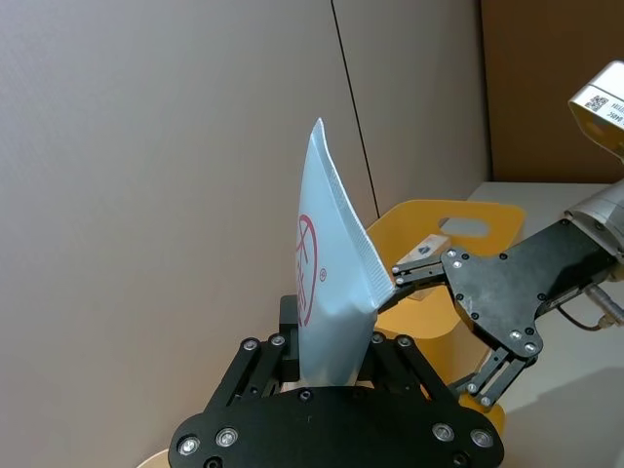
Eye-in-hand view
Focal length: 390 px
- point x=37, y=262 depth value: 11.4in.
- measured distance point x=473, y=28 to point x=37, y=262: 33.8in.
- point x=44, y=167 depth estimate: 11.2in.
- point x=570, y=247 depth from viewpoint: 9.9in.
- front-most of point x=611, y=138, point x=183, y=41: Point x=611, y=138.
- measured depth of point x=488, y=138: 35.9in.
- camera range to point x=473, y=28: 30.8in.
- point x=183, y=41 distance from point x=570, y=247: 14.1in.
